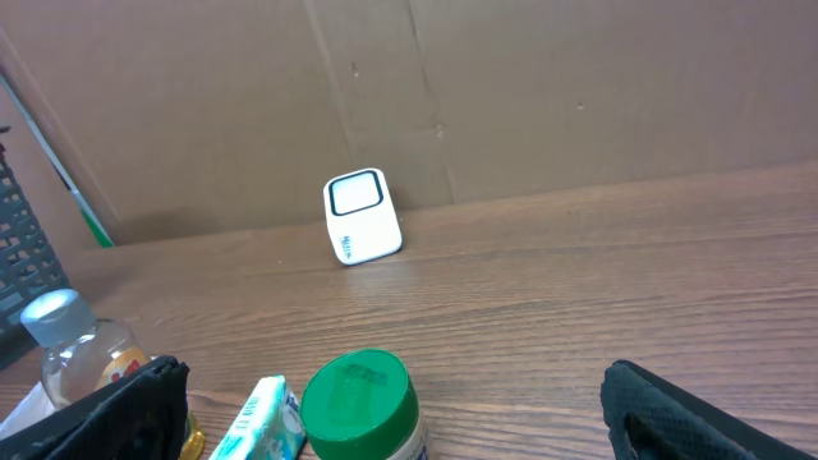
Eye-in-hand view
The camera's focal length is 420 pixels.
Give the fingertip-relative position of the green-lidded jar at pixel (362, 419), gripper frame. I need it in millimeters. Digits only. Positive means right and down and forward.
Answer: (-23, +112, +85)
